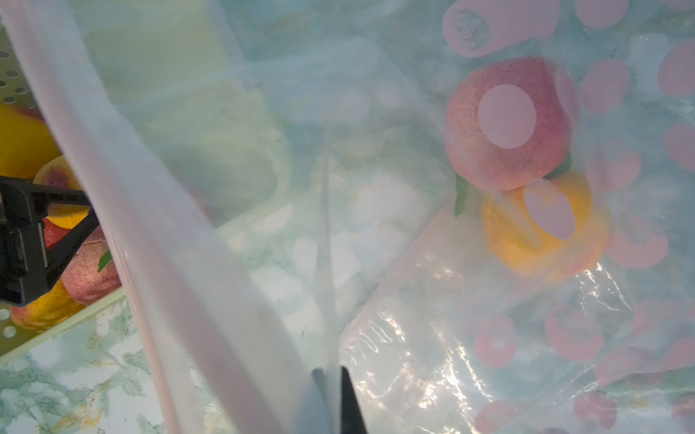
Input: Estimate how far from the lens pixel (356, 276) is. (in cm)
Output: approx. 27.2 cm
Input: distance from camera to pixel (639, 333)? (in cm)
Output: approx. 24.8 cm
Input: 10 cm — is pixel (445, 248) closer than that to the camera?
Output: nope
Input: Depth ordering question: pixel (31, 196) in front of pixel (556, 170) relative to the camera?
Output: yep
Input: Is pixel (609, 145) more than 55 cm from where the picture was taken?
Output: nope
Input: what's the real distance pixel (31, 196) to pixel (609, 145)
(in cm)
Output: approx. 37.1 cm
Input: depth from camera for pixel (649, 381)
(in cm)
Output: approx. 25.3 cm
